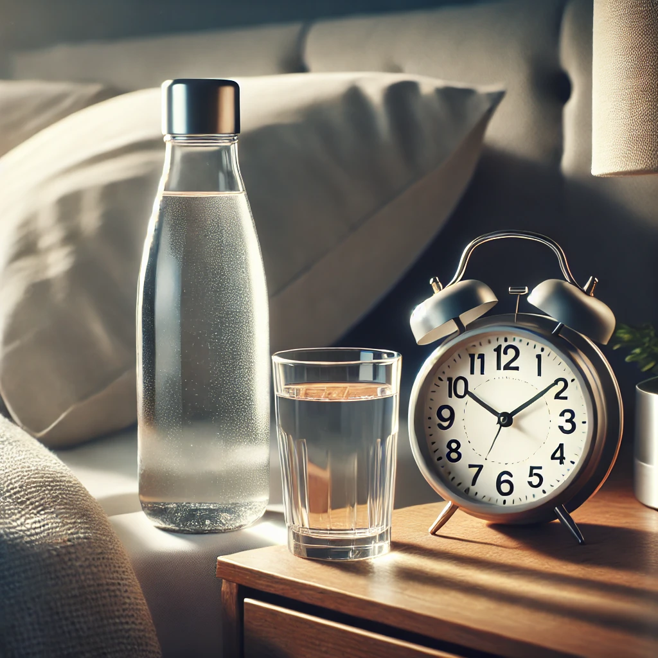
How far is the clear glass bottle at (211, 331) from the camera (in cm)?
97.6
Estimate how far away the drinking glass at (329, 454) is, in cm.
91.2
